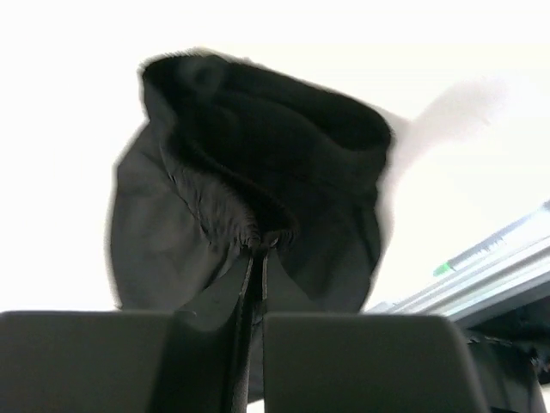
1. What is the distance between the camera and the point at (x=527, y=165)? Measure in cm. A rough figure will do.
About 18 centimetres.
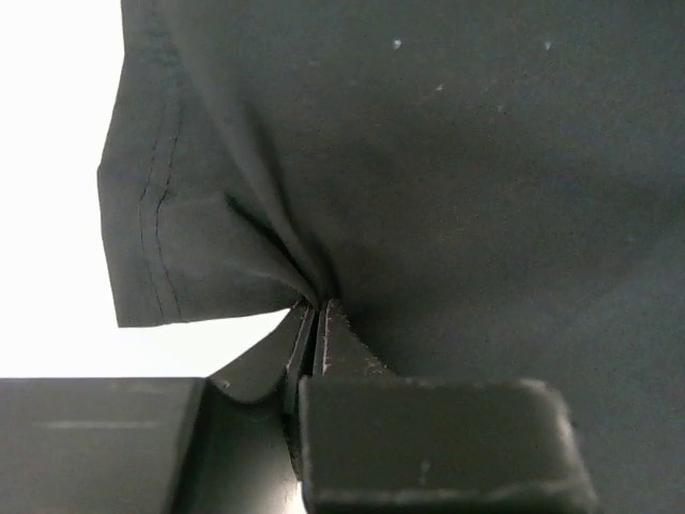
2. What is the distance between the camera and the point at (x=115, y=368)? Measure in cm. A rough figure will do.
About 19 centimetres.
